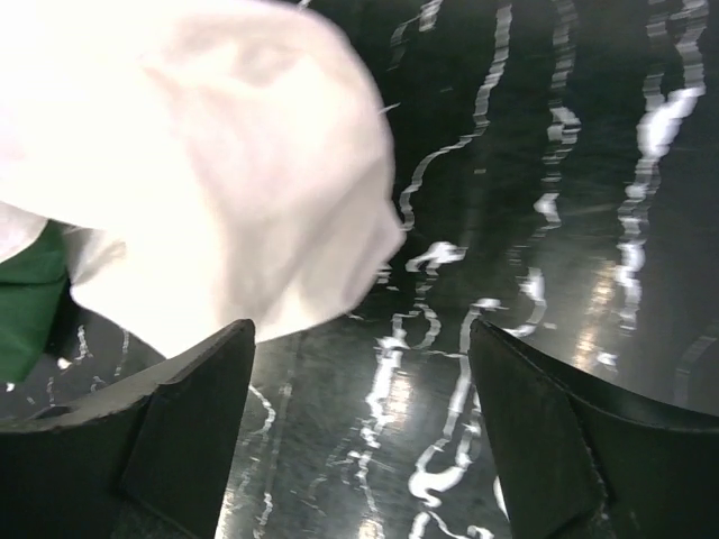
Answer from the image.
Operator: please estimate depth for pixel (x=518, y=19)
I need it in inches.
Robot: 6.6 in
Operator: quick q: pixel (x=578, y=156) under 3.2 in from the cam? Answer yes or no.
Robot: no
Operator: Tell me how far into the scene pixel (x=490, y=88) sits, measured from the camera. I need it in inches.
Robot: 6.8 in
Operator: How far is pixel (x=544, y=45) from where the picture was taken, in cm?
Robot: 16.9 cm
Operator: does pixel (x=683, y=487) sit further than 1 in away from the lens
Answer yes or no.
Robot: yes
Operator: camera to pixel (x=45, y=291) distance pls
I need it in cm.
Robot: 19.2 cm
